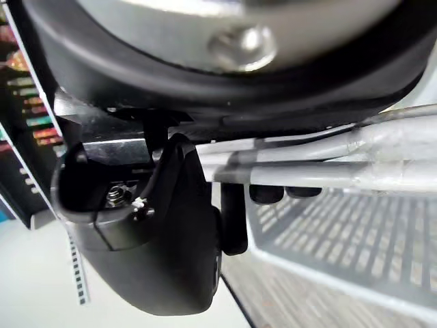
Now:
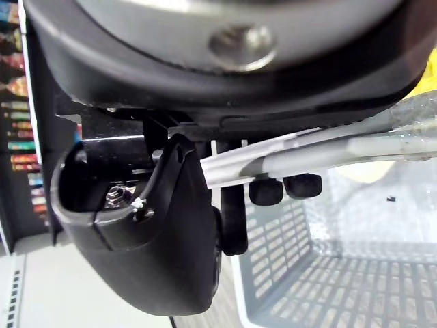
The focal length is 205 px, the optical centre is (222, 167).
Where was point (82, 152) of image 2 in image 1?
on the gripper
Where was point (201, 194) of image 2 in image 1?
on the gripper
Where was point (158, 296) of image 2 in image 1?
on the gripper
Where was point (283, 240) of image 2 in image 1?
hidden
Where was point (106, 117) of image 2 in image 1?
on the gripper
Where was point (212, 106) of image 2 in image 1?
on the gripper
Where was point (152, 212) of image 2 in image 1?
on the gripper
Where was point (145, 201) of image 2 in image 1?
on the gripper
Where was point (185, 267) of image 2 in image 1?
on the gripper
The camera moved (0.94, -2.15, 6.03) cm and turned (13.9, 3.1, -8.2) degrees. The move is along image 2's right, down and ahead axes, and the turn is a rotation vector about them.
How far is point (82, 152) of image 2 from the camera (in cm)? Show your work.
Match in image 1: it moves with the camera, so can't triangulate
Estimated depth: about 6.0 cm
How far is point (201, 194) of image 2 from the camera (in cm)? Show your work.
Match in image 1: it moves with the camera, so can't triangulate
Estimated depth: about 7.6 cm
